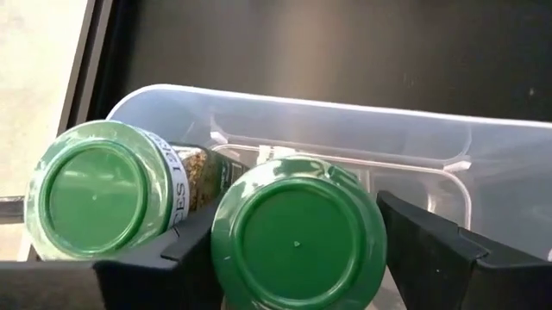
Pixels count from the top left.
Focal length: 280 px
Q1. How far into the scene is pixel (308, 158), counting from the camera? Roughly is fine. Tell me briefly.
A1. The z-distance from the camera to pixel (308, 158) is 8cm.

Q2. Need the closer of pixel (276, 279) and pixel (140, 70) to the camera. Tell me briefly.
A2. Between pixel (140, 70) and pixel (276, 279), the nearer to the camera turns out to be pixel (276, 279).

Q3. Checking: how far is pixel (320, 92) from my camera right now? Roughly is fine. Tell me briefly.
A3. The range from the camera to pixel (320, 92) is 20cm.

